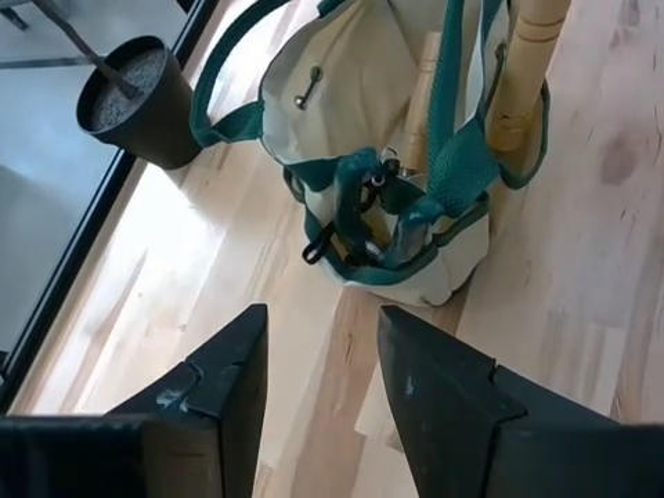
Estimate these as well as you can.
fingertip advance needed to reach the bag at pixel column 376, row 249 = 11.9cm
the bag at pixel column 376, row 249 left or right of hand = right
